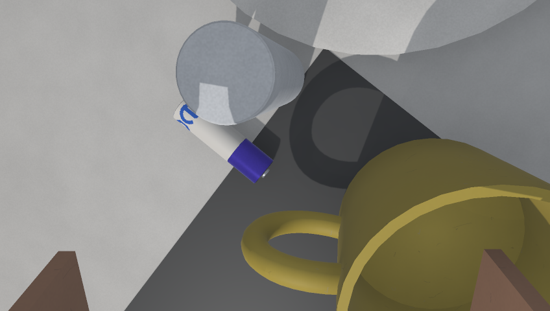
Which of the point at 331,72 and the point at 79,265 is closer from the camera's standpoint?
the point at 331,72

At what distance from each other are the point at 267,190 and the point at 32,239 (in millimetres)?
140

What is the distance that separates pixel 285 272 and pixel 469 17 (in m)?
0.122

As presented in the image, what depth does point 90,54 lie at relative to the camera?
7.94 inches

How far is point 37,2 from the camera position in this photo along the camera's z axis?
0.660 feet

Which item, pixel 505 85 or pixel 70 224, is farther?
pixel 70 224

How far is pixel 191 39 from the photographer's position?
10.5 cm

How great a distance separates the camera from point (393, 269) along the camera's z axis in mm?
192

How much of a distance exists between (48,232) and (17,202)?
24 mm

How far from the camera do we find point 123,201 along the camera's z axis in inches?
8.41

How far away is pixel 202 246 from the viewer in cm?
21.1

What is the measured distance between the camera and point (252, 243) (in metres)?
0.139

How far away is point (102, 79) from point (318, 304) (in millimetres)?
159

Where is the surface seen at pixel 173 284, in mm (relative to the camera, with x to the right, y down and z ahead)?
(-55, 70, 218)

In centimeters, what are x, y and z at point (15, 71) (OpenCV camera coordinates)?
(-13.6, -4.4, 21.0)

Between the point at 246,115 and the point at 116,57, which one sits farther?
the point at 116,57

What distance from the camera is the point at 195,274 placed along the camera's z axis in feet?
0.703

